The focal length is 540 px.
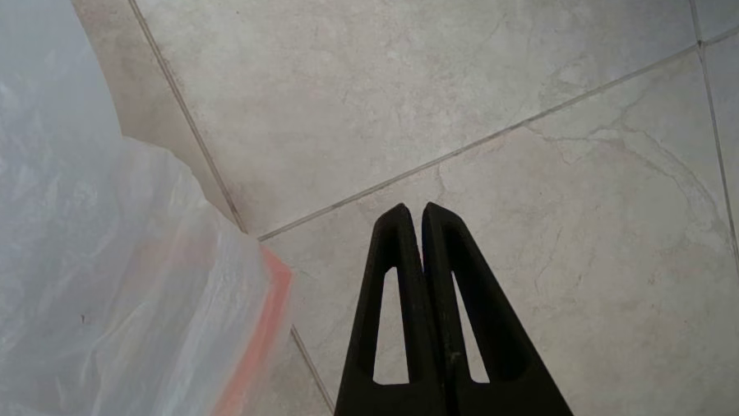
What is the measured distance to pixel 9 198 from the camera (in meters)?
0.16

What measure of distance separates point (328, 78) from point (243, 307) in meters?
0.15

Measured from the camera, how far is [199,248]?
0.725 feet

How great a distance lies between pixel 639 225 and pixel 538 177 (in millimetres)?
94

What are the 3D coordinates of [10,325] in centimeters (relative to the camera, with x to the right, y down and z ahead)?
(-11.5, 3.8, 16.9)

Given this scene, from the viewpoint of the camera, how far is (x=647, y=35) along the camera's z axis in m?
0.36

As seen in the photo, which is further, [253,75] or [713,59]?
[713,59]

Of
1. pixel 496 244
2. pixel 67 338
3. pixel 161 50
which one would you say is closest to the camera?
pixel 67 338

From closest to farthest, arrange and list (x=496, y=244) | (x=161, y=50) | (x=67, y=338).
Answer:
(x=67, y=338), (x=161, y=50), (x=496, y=244)

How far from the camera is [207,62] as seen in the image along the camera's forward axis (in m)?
0.30

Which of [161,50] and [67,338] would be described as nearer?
[67,338]

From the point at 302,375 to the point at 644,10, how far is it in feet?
1.08

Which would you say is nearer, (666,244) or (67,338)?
(67,338)

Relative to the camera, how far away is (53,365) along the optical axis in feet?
0.60

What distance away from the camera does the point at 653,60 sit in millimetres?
368

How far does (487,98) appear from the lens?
1.122ft

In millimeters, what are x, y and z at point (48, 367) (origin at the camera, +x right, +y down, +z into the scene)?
(-112, 56, 183)

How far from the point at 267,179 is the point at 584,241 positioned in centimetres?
22.4

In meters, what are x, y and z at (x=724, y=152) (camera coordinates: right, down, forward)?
(0.260, -0.041, 0.393)

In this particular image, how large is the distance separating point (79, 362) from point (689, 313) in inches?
16.39

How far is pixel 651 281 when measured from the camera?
39.6 cm

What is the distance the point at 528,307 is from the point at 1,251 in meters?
0.31

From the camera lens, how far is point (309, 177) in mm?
320
